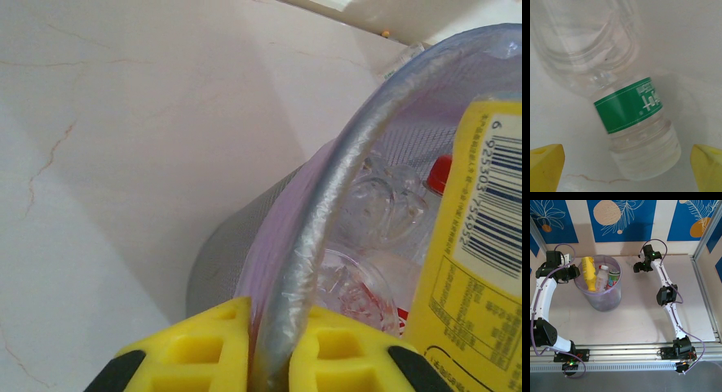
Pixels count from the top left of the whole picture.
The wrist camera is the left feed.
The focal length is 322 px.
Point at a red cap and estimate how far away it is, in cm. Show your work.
Pixel: (440, 173)
Edges: (433, 191), (444, 155)
Size in the image = √((444 − 433)² + (191 − 155)²) = 38 px
Real size ≈ 2.1 cm
Distance = focal length × real size / size in the image = 322 × 2.1 / 38 = 17.8 cm
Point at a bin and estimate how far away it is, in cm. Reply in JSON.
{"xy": [326, 220], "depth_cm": 7.8}
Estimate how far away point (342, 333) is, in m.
0.071
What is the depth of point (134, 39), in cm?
34.9
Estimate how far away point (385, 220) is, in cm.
20.0
